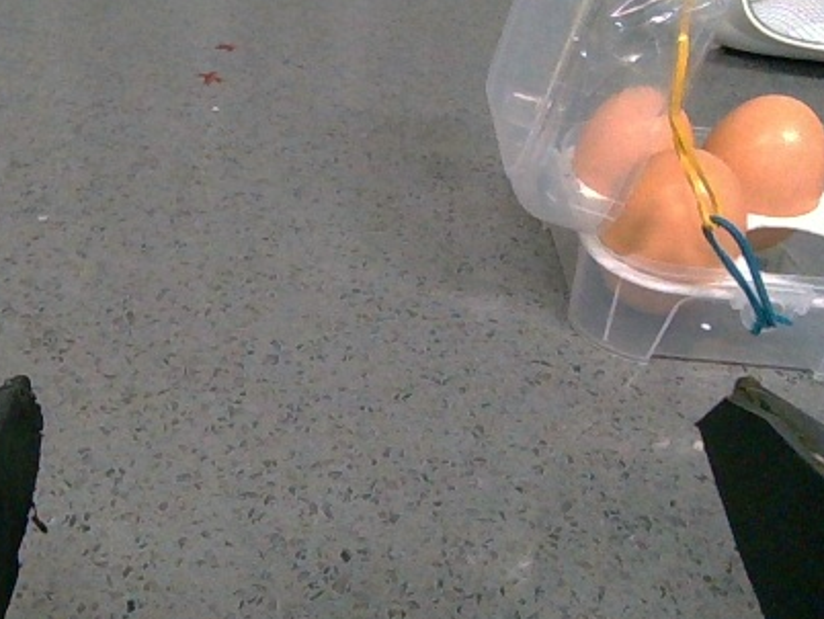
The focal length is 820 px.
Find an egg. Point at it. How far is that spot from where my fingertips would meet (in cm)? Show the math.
Where the fingertips would meet: at (372, 408), depth: about 10.2 cm
Egg: at (773, 140), depth: about 27.5 cm
Forward = object depth - fingertip depth = 27.5 - 10.2 = 17.3 cm
Right of the fingertips: about 15.1 cm
Down from the fingertips: about -5.4 cm
Distance = sqrt(forward^2 + right^2 + down^2) = sqrt(17.3^2 + 15.1^2 + (-5.4)^2) = 23.6 cm
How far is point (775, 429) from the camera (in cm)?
8.7
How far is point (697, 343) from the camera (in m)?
0.257
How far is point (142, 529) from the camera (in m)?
0.198
